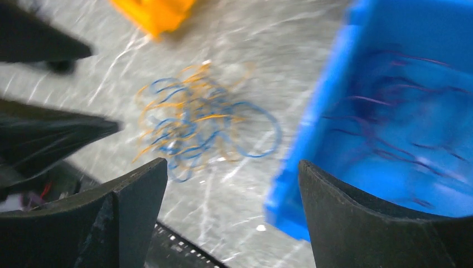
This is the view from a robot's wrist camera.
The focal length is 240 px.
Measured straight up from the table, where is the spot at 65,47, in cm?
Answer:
Its height is 16.1 cm.
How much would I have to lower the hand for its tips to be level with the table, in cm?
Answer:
The tips are 17.4 cm up.
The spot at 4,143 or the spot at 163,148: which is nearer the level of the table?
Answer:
The spot at 163,148 is lower.
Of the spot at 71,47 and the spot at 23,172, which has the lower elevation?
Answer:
It's the spot at 71,47.
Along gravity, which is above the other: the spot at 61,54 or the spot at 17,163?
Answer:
It's the spot at 17,163.
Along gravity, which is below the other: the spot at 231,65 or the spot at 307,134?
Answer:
It's the spot at 231,65.
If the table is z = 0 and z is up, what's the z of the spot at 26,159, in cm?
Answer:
Its height is 20.8 cm.
